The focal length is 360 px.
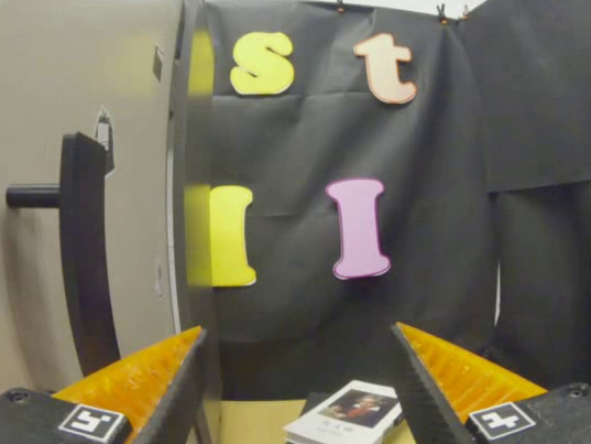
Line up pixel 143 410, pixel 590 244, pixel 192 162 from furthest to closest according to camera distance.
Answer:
pixel 590 244 → pixel 192 162 → pixel 143 410

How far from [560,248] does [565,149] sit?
11.21 inches

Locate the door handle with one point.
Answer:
[81, 255]

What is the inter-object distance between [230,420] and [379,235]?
715mm

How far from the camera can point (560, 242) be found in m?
0.716

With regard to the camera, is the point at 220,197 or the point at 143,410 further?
the point at 220,197

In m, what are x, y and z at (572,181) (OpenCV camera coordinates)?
(0.672, -0.096, 0.654)

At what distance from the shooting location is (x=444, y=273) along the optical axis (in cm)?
97.9

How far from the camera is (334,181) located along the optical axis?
0.977 metres

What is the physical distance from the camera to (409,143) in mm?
972

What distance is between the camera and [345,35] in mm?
1012

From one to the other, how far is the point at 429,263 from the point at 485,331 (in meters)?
0.348

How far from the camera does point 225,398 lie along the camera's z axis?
917 millimetres

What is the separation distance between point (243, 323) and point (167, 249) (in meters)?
0.581

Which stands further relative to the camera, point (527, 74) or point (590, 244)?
point (527, 74)

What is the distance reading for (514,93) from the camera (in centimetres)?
80.4

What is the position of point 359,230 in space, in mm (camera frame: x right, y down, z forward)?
(176, 29, 958)

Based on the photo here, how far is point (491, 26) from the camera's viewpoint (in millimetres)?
827
